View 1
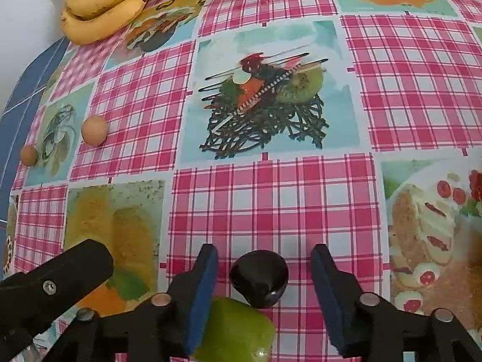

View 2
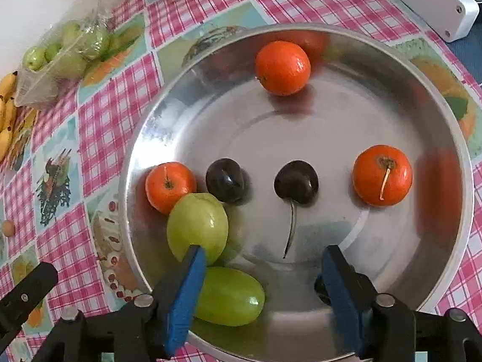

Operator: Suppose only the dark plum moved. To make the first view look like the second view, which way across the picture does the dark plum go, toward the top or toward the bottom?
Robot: toward the top
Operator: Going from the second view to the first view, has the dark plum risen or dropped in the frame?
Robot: dropped
